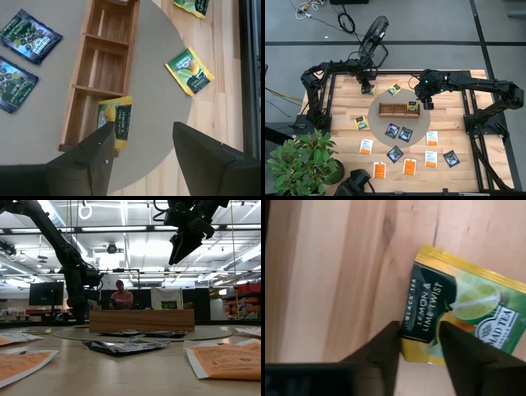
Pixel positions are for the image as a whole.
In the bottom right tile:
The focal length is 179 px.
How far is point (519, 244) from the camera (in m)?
0.087
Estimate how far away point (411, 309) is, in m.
0.086
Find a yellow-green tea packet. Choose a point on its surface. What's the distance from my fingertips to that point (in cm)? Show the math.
Where the fingertips would meet: pixel (421, 329), depth ~ 11.0 cm
Yellow-green tea packet: pixel (469, 319), depth ~ 8.7 cm
Forward = object depth - fingertip depth = 8.7 - 11.0 = -2.3 cm
Right of the fingertips ~ 2.2 cm
Down from the fingertips ~ -0.9 cm
Distance = sqrt(forward**2 + right**2 + down**2) = sqrt((-2.3)**2 + 2.2**2 + (-0.9)**2) = 3.3 cm
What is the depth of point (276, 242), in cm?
8.1
